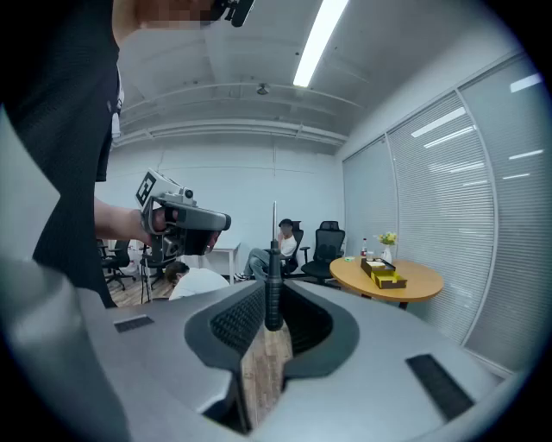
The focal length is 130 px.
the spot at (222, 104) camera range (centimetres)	214.9
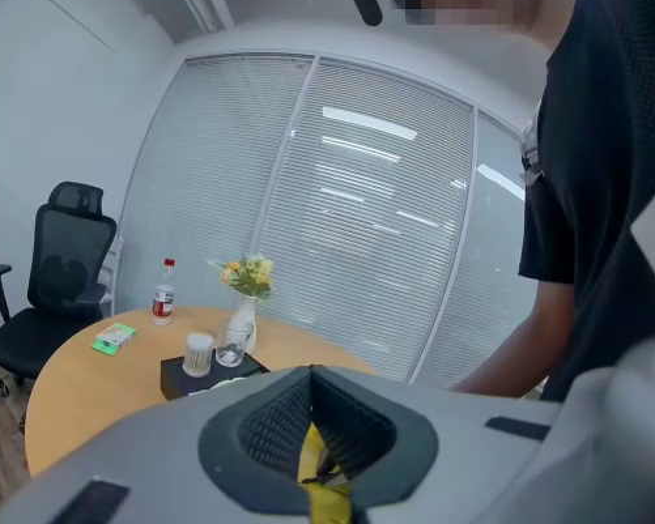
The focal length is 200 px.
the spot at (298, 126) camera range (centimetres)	100.3
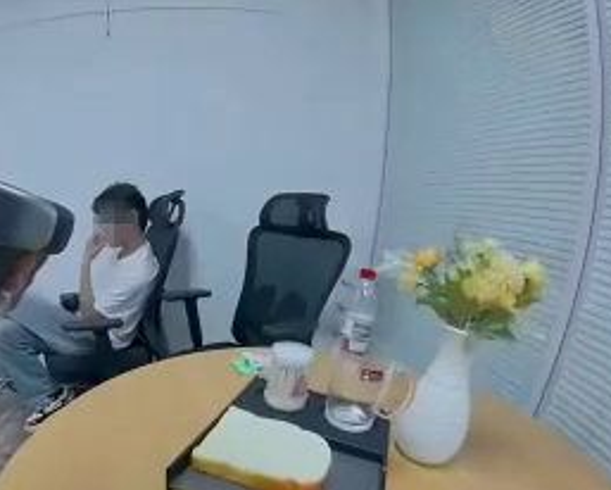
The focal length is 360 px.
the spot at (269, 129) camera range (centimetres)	194.1
